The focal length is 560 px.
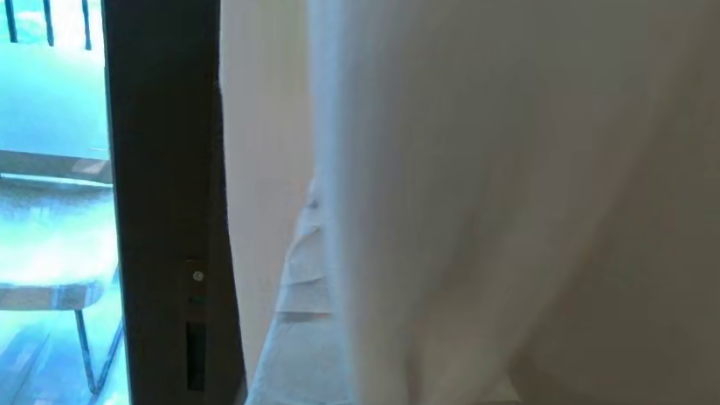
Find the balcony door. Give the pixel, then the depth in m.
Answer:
[159, 177], 0.362 m

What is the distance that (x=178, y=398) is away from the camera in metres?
0.467

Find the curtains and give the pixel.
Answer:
(540, 133)

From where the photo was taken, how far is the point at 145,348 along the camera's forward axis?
1.449 feet

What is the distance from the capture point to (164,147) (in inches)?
13.81

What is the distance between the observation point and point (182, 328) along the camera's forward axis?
0.429 metres
